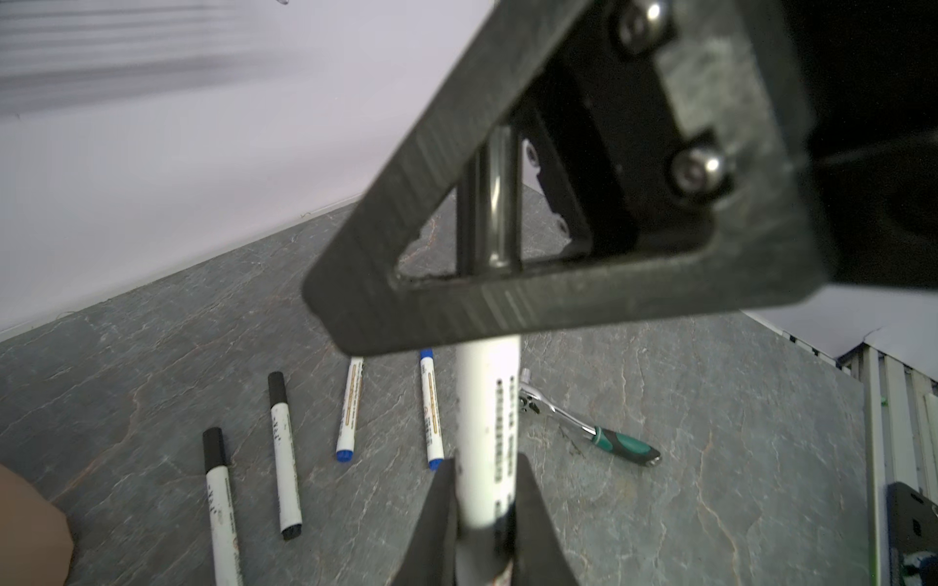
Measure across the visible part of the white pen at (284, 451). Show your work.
Physical size ≈ 13.4 cm
Opposite edges: (278, 372), (292, 538)
Size in pixels = sqrt((292 - 278)^2 + (538 - 372)^2) = 167 px
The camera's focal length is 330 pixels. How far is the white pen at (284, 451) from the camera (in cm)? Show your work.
Depth = focal length * physical size / size in pixels = 330 * 13.4 / 167 = 26.5 cm
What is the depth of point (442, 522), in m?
0.062
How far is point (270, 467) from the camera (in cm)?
27.8
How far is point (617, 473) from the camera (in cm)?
31.3
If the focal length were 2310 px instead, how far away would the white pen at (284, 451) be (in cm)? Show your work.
Depth = focal length * physical size / size in pixels = 2310 * 13.4 / 167 = 185.4 cm
